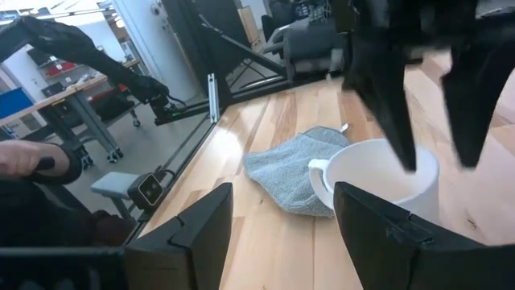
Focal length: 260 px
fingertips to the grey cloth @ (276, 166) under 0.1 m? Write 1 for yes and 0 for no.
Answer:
0
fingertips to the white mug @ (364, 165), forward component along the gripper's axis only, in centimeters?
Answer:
12.7 cm
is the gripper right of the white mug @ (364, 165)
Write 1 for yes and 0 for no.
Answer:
0
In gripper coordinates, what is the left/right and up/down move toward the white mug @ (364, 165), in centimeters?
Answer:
right: 8.8 cm and down: 4.6 cm
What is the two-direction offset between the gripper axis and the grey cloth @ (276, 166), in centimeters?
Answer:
right: 1.6 cm and down: 11.2 cm
